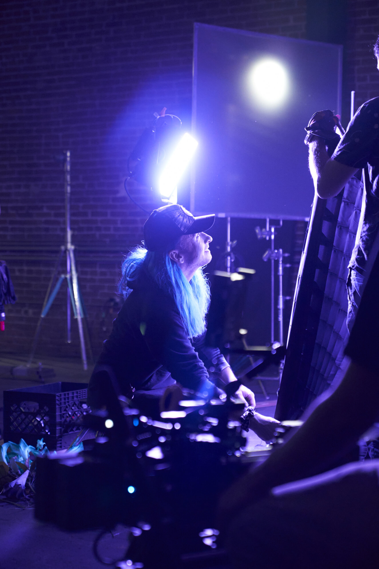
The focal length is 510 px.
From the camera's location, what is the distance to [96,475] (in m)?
0.77

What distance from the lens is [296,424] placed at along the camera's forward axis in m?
0.82

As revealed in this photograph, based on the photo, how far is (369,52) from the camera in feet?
15.2

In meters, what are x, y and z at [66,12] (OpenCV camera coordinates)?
(-1.31, -2.90, 5.39)

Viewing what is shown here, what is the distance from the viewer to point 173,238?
5.69 feet

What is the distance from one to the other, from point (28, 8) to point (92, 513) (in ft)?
19.9

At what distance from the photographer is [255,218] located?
15.6ft

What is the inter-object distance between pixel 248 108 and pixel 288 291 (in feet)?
6.14

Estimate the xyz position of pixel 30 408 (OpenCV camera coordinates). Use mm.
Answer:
(-830, 647, 2633)

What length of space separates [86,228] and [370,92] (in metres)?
3.07

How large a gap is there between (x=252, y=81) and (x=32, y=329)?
3.46m

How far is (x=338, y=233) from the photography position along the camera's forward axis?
171cm

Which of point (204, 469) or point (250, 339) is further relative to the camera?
point (250, 339)

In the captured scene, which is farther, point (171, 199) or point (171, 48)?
point (171, 48)

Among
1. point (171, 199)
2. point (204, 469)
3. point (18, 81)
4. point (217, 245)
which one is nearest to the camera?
point (204, 469)

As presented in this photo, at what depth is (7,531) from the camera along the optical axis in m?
1.81

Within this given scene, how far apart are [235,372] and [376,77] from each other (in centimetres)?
310

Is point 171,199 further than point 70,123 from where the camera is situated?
No

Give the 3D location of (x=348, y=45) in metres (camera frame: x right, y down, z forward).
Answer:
(1.47, -2.21, 4.69)

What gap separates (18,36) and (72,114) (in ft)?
3.74

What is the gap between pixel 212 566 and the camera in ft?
2.49

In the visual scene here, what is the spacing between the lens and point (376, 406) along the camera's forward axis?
56 centimetres

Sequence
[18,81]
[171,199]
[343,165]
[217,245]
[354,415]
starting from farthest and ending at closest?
[18,81]
[217,245]
[171,199]
[343,165]
[354,415]
